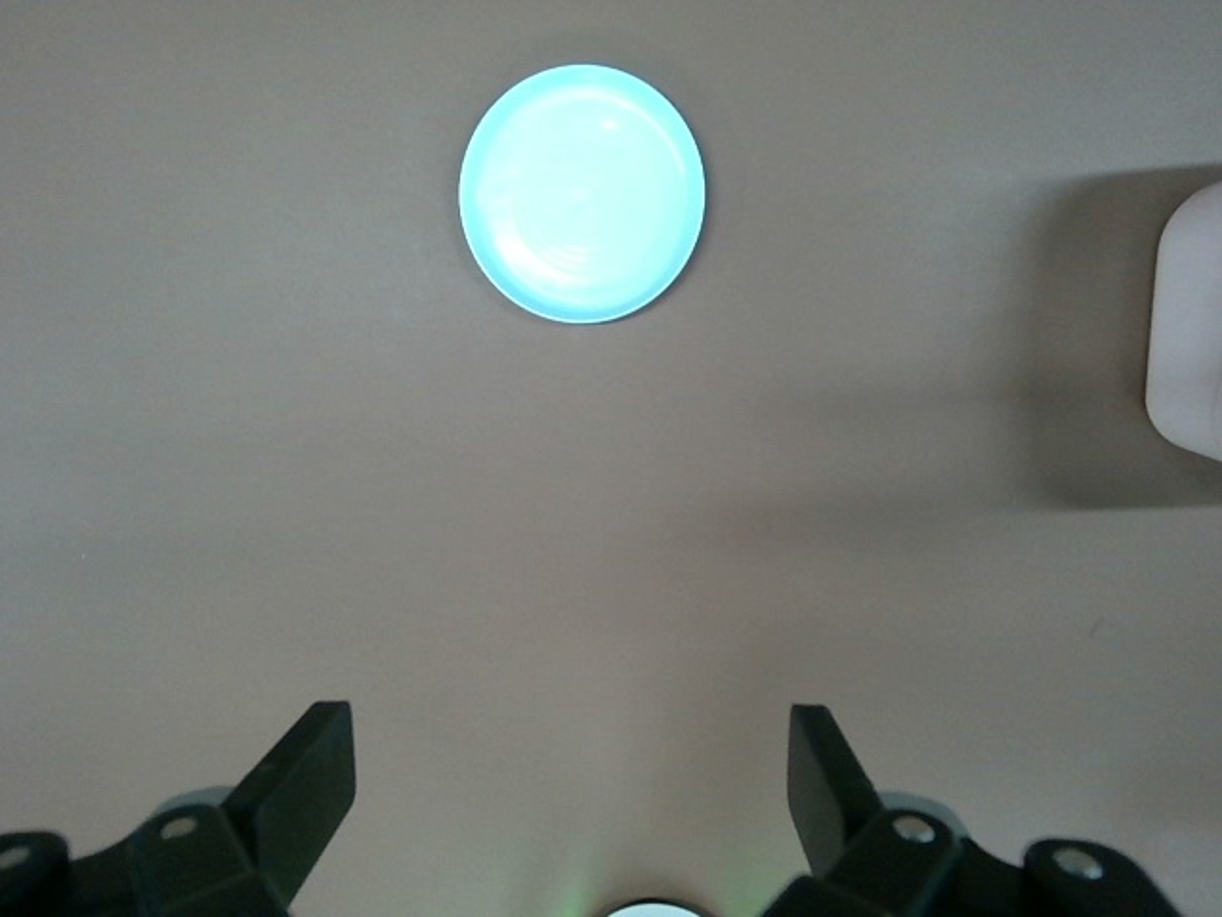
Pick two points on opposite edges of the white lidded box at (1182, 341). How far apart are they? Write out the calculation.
Real size ≈ 17.5 cm
Endpoints: (1182, 203), (1182, 447)
Size in pixels = 447 - 203 = 244 px
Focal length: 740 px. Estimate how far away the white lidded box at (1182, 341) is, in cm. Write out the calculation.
Depth = focal length × real size / size in pixels = 740 × 17.5 / 244 = 53.1 cm
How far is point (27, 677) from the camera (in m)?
0.69
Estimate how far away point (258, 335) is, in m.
0.61
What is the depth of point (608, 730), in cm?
65.8
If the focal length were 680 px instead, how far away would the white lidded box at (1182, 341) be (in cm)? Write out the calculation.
Depth = focal length × real size / size in pixels = 680 × 17.5 / 244 = 48.8 cm
